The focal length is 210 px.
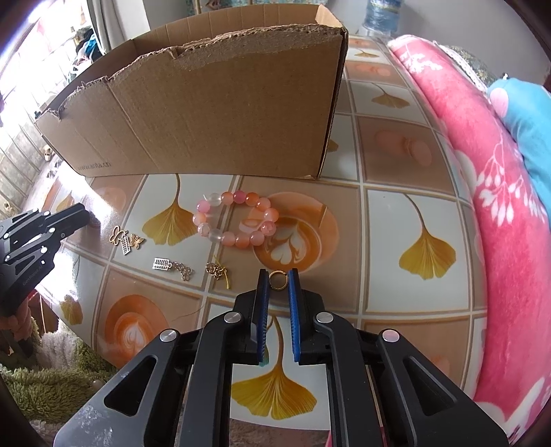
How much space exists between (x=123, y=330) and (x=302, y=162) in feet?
0.601

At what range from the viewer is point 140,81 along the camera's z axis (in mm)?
80

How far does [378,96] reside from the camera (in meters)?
0.215

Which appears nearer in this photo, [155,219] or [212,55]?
[212,55]

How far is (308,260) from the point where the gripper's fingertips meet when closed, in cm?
2.2

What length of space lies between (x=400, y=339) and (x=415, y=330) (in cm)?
6.9

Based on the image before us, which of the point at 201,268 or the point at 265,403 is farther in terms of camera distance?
the point at 201,268

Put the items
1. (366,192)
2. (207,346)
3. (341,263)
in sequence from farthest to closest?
(366,192) > (341,263) > (207,346)

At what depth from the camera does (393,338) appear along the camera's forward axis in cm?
6.3

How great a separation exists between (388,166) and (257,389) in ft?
0.647

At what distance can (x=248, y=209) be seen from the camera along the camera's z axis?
0.152 metres

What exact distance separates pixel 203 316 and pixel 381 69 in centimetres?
41.5

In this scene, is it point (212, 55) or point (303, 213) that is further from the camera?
point (303, 213)

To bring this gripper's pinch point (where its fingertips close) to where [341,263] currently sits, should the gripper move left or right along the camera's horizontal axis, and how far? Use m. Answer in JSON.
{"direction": "right", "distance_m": 0.038}

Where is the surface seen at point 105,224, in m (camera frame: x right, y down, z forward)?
(-0.167, -0.002, 0.150)

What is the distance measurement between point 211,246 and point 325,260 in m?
0.077

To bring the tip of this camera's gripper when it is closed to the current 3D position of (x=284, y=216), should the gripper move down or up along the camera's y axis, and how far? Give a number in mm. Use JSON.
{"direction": "up", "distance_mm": 43}

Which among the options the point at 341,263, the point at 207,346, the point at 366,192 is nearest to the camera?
the point at 207,346

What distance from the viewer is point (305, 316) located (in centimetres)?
8.2

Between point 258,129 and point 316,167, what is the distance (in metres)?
0.052

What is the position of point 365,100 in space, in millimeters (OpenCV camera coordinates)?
(101, -152, 210)

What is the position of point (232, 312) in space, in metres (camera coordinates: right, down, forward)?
(-0.021, 0.036, 0.081)

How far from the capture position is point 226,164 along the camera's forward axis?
0.154 metres

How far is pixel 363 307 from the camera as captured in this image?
0.390ft

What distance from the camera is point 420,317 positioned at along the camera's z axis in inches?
4.33

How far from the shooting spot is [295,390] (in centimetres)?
9.8

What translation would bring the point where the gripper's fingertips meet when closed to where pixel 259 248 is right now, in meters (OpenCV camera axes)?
(-0.016, -0.021, 0.010)
